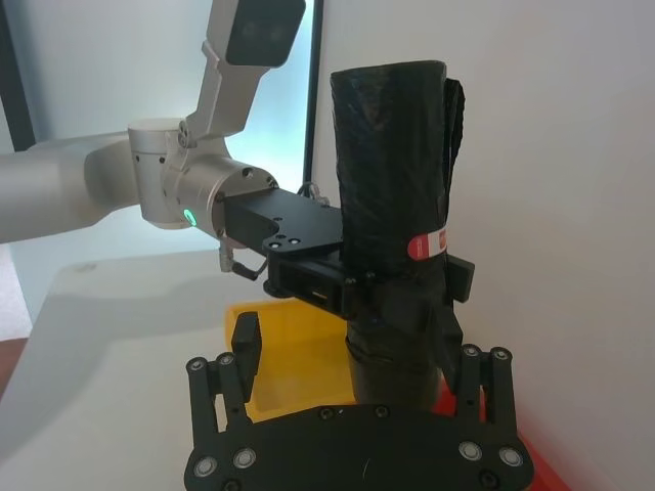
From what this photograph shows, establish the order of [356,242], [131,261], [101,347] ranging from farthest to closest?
[131,261], [101,347], [356,242]

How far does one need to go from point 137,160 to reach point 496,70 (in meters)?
0.34

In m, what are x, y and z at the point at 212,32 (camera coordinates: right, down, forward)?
(-0.062, -0.113, 0.211)

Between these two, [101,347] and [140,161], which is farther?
[101,347]

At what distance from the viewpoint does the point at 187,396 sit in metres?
0.46

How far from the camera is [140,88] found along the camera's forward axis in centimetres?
82.1

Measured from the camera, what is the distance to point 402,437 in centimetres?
10.9

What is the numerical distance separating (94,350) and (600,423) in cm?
54.9

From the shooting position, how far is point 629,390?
0.29 meters

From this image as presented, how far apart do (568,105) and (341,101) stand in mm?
266

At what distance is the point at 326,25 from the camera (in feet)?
2.62

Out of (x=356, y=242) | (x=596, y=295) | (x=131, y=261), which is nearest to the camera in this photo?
(x=356, y=242)

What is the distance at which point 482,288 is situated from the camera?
43.6 cm

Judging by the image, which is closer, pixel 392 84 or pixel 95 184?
pixel 392 84

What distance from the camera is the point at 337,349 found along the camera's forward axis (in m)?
0.55

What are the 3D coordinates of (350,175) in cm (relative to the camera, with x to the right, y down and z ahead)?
(0.8, -2.8, 15.9)

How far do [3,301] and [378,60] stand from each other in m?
0.98

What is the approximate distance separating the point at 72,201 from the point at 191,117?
130mm

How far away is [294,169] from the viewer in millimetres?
980

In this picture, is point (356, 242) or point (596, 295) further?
point (596, 295)

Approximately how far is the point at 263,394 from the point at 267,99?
2.181 feet

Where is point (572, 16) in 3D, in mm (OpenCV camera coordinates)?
(195, -184, 320)

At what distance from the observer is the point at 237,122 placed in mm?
262
